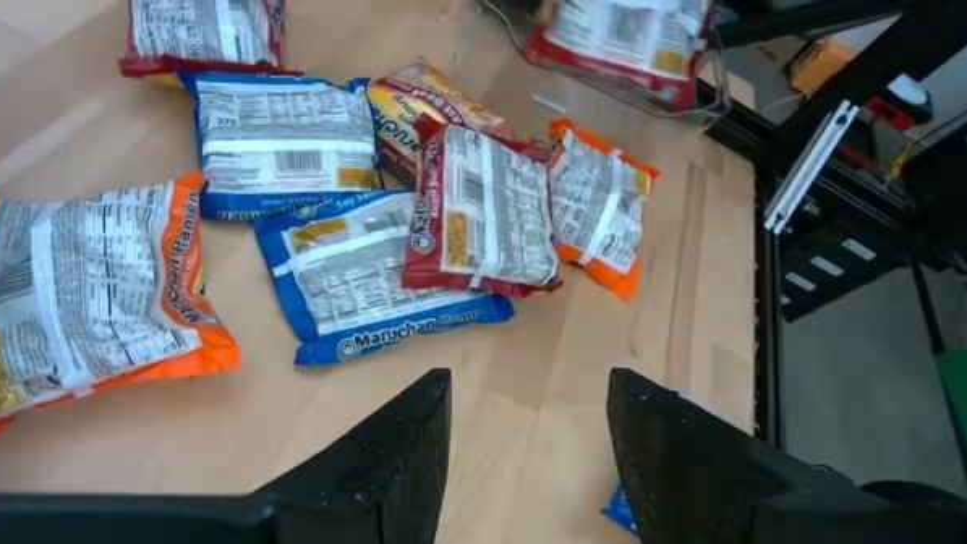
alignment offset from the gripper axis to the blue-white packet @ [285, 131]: 0.146 m left, then 0.039 m up
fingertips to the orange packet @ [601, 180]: 0.375 m
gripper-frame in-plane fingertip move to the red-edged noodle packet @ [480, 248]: 0.011 m left, then 0.034 m down
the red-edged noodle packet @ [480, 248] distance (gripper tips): 0.246 m
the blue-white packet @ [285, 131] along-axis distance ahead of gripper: 0.285 m
